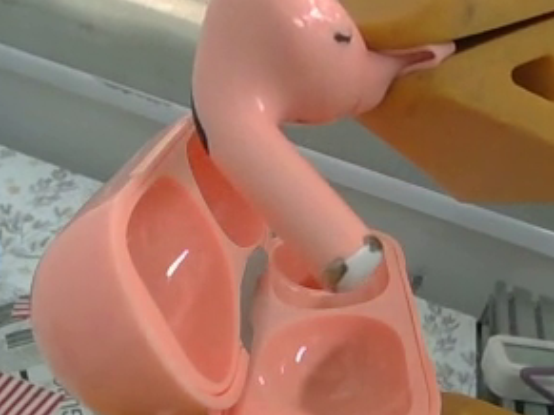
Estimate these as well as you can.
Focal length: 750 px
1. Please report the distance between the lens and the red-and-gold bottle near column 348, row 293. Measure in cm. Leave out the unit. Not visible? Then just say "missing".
missing
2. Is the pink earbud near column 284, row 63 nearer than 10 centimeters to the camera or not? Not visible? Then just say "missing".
yes
